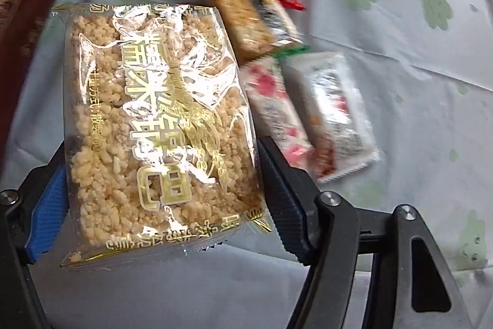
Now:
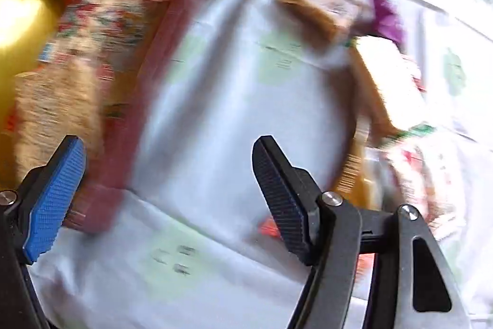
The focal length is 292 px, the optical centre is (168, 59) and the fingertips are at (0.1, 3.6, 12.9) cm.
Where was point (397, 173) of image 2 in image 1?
[253, 100]
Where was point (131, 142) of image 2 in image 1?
[5, 99]
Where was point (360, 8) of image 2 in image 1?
out of view
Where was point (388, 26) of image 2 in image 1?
out of view
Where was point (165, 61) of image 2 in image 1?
[32, 29]
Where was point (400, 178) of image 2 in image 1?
[259, 106]
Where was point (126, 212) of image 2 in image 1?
[11, 160]
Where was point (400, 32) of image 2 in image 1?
out of view
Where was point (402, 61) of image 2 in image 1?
out of view
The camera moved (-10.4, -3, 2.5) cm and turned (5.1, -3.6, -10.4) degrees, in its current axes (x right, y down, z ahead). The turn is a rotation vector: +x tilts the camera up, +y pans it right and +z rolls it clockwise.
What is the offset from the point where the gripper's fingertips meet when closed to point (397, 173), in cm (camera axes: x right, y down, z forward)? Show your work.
Match in image 1: (253, 100)
Lens distortion: too large to triangulate
Depth by eye ~ 14.4 cm
Right of the camera ~ 15.9 cm
Down from the camera ~ 7.8 cm
From the fingertips = (right, down, depth) - fingertips = (15.9, 7.8, 14.4) - (0.1, 3.6, 12.9) = (15.8, 4.2, 1.5) cm
Between the fingers? no
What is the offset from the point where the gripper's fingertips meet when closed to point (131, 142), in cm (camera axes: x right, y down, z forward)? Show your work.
Match in image 1: (5, 99)
Lens distortion: too large to triangulate
Depth by eye ~ 20.0 cm
Right of the camera = (x - centre x) * depth / focal length = (131 - 168) * 20.0 / 292 = -2.5 cm
Down from the camera = (y - centre y) * depth / focal length = (142 - 59) * 20.0 / 292 = 5.7 cm
From the fingertips = (right, down, depth) - fingertips = (-2.5, 5.7, 20.0) - (0.1, 3.6, 12.9) = (-2.6, 2.1, 7.1) cm
Between the fingers? no
